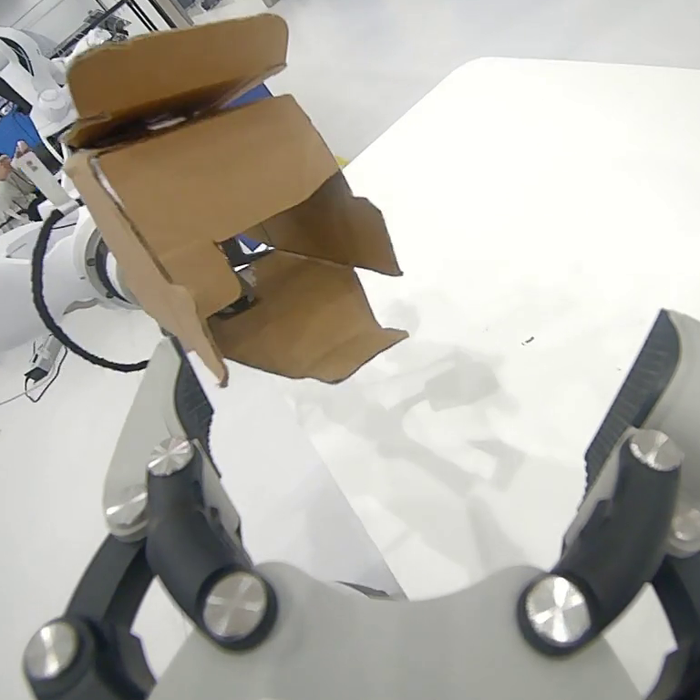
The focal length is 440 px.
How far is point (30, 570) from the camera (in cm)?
150.3
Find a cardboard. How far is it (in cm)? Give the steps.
Position in the image: (173, 173)
Edge pixels: (145, 36), (318, 379)
Size in pixels = √((318 − 145)² + (379 − 36)²) = 384 px
Actual size ≈ 13.5 cm
Depth = focal length × actual size ÷ size in pixels = 440 × 13.5 ÷ 384 = 15.5 cm
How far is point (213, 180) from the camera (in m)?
0.158
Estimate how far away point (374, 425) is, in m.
0.402
